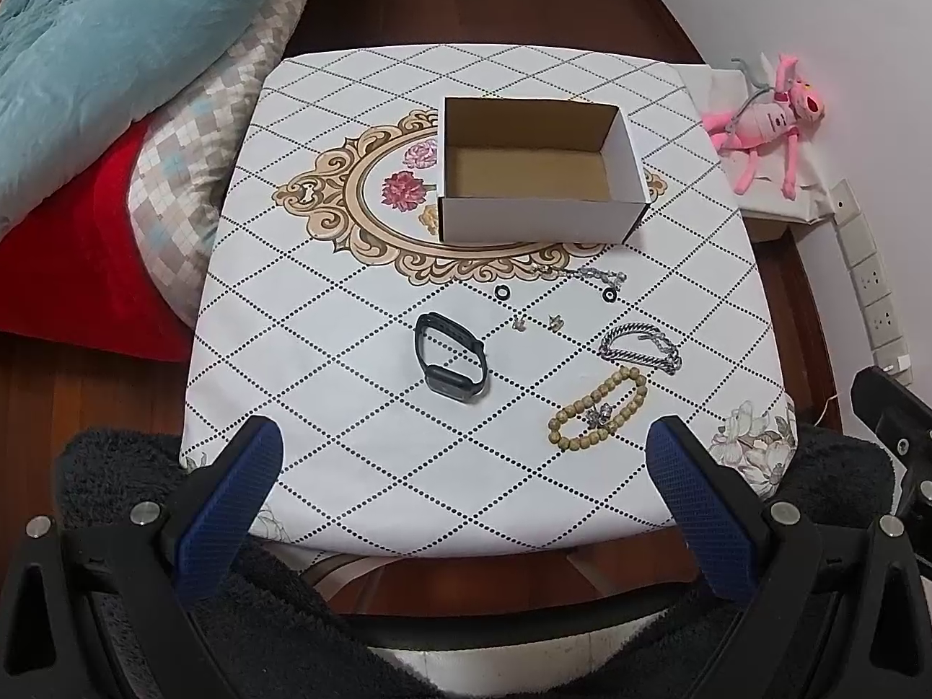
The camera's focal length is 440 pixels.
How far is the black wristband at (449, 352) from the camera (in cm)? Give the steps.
True size ~ 7.2 cm
Edge pixels: (442, 315), (460, 401)
Size in the image = sqrt((460 - 442)**2 + (401 - 315)**2) = 88 px
Depth = focal length * true size / size in the image = 440 * 7.2 / 88 = 36.0 cm
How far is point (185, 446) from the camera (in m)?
0.32
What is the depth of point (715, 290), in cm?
39.5
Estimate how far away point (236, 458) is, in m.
0.09
